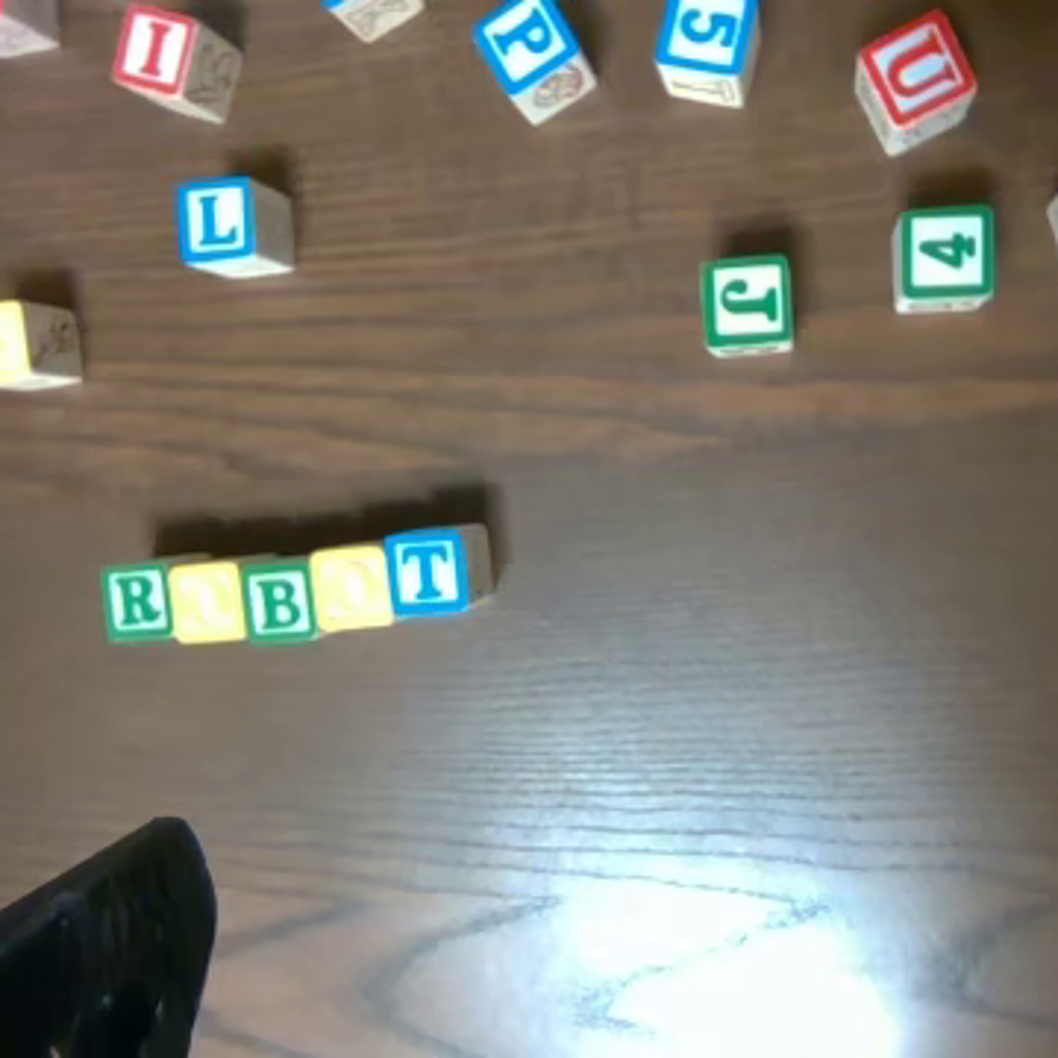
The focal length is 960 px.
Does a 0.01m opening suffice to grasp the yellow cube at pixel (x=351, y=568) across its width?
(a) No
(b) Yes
a
